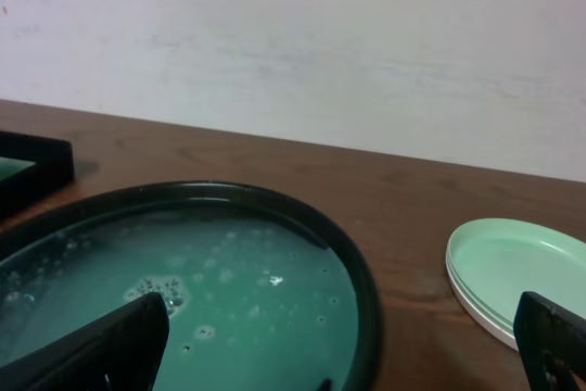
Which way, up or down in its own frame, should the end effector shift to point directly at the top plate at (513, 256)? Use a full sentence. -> In the gripper frame, the vertical direction toward the top plate at (513, 256) is down.
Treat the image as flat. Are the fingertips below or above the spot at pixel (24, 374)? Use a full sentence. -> In the image, the fingertips are above the spot at pixel (24, 374).
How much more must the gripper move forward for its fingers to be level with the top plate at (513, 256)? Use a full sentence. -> The axial distance from the jaws to the top plate at (513, 256) is 25.3 cm.
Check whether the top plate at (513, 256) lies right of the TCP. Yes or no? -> yes
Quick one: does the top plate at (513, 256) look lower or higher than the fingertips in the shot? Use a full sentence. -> The top plate at (513, 256) is higher in the shot.
